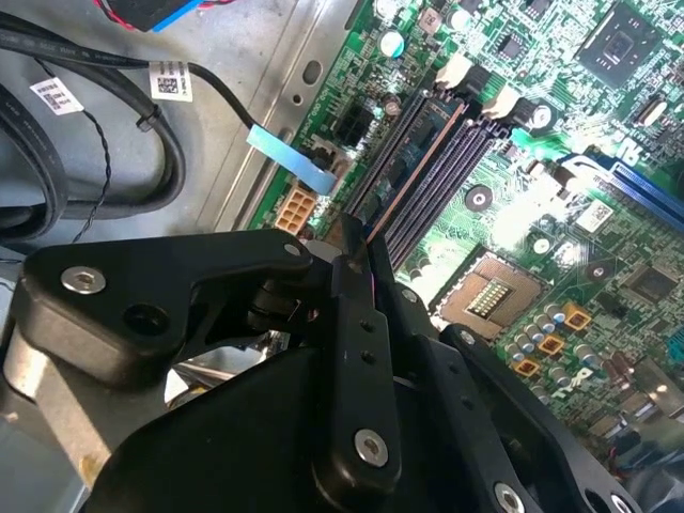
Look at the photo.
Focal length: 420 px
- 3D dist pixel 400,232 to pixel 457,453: 4.7 inches
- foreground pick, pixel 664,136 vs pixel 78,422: pixel 78,422
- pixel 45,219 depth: 6.4 inches
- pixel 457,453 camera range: 2.7 inches
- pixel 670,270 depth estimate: 8.0 inches
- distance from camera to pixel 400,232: 7.1 inches
